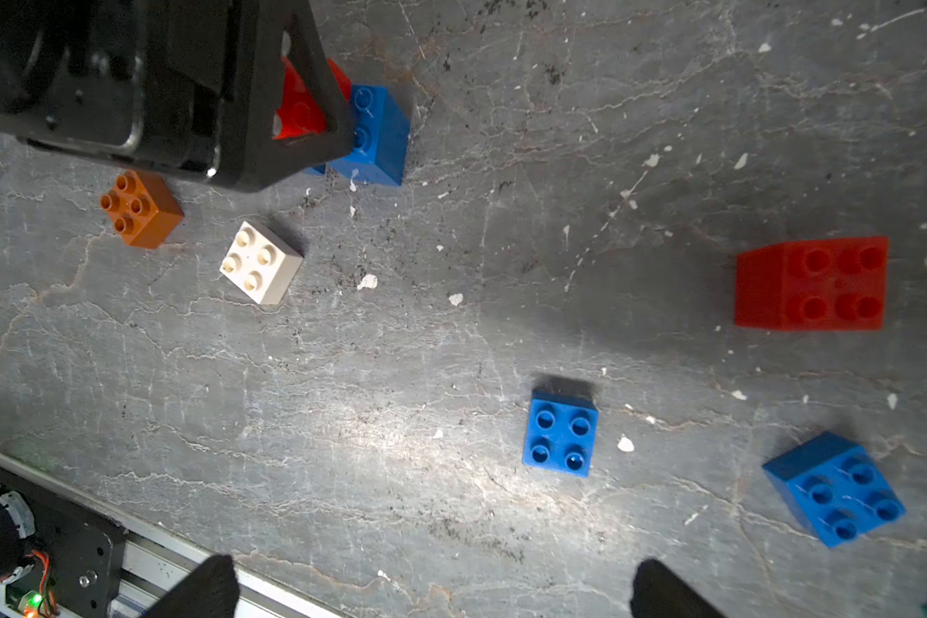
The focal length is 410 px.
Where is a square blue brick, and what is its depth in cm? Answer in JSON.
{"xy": [563, 418], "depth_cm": 19.4}
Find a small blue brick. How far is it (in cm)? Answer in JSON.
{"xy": [836, 491], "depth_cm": 17.1}
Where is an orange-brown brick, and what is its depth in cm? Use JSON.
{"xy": [140, 207], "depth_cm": 23.4}
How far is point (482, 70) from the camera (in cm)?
20.8
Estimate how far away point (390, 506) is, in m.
0.240
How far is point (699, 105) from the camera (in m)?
0.188
